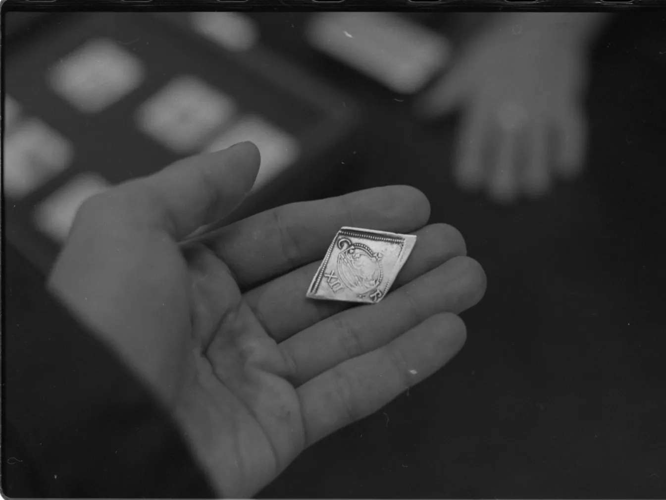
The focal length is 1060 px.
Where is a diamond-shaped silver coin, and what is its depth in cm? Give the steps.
Location: (360, 265)
Edge pixels: (306, 295), (415, 236)
Size in pixels = sqrt((415 - 306)^2 + (295 - 236)^2) = 124 px
Actual size: about 3.7 cm
Depth = focal length * actual size / size in pixels = 1060 * 3.7 / 124 = 31.6 cm
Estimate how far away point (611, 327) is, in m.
0.322
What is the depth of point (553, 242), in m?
0.323
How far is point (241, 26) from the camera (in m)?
0.325
